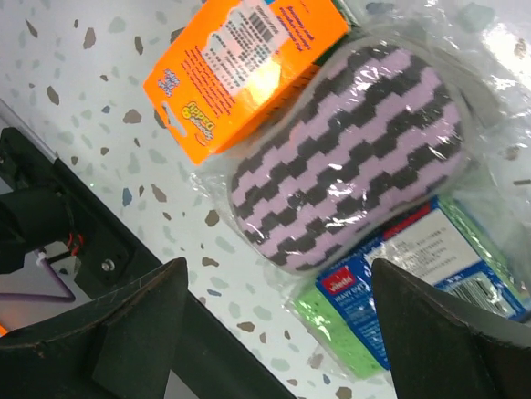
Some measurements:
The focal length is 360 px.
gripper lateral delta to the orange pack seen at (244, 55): Left 2 cm
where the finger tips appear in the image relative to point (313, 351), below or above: Above
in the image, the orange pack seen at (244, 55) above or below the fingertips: Above
